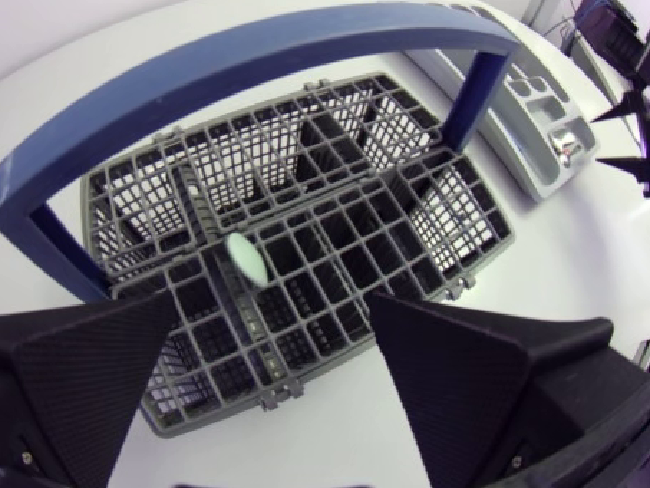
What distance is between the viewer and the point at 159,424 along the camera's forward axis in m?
0.112

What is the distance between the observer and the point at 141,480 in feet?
0.592

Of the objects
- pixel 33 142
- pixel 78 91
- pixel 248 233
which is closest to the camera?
pixel 33 142

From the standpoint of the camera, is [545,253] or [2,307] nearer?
[2,307]

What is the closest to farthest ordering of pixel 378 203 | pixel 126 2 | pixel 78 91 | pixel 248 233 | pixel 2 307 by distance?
1. pixel 248 233
2. pixel 378 203
3. pixel 2 307
4. pixel 78 91
5. pixel 126 2

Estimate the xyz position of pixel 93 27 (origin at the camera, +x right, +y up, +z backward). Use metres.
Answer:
(-0.389, 0.376, -0.364)

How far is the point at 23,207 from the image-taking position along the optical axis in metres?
0.055

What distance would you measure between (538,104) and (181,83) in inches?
20.74

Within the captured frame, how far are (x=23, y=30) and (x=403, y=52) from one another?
0.636m

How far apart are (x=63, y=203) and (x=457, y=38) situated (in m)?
0.355

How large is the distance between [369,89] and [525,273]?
0.254 metres

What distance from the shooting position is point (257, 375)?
12.8 centimetres

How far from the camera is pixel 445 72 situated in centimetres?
36.0

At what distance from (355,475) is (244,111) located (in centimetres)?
28.0

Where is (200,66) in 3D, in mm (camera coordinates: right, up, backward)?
(-26, 38, -59)

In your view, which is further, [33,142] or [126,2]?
[126,2]

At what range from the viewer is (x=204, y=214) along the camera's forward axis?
0.152 m

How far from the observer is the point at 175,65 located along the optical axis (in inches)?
2.31

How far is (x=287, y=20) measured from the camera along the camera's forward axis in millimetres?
66

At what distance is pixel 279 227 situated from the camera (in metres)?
0.154

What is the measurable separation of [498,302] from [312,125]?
0.812 feet

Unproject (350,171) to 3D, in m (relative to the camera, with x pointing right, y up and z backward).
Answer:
(0.014, 0.038, -0.169)

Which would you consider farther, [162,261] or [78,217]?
[78,217]
